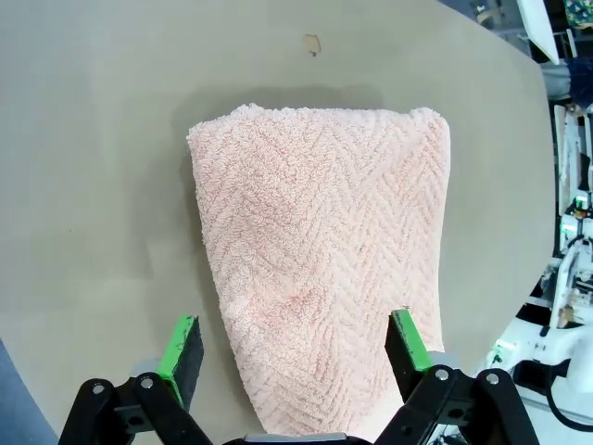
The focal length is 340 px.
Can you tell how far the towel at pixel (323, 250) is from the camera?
19.0 centimeters

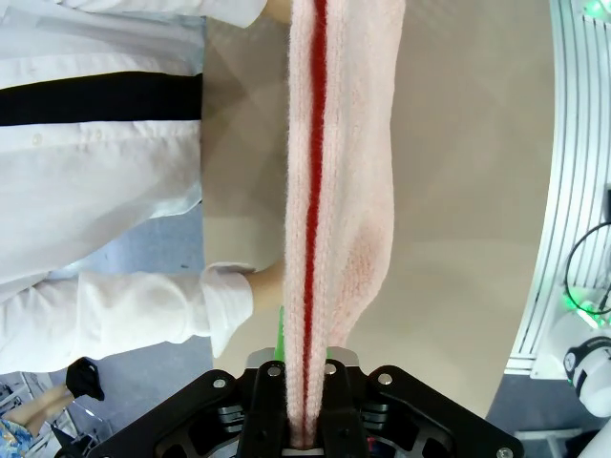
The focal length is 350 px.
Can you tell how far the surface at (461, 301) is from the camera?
53.2 centimeters

